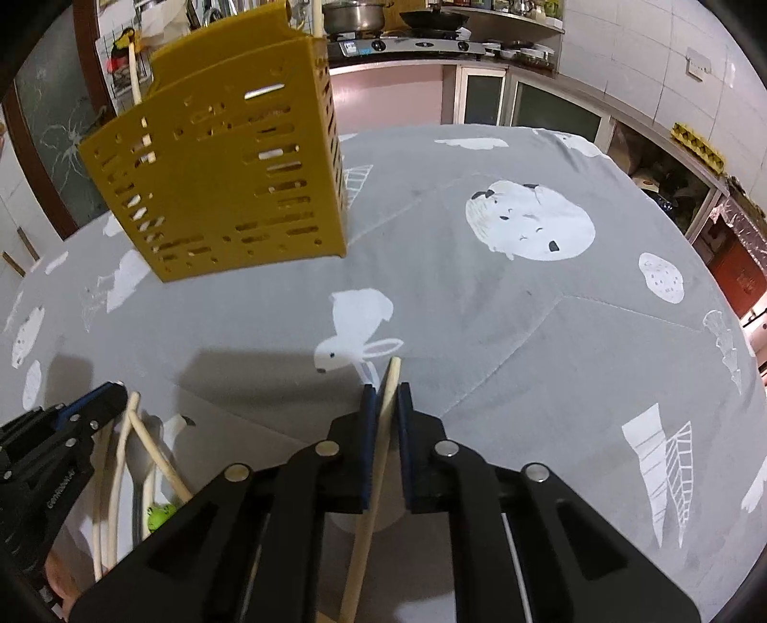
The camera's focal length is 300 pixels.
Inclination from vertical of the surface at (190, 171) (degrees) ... 1
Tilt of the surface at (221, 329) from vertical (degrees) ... 90
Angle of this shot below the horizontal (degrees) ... 56
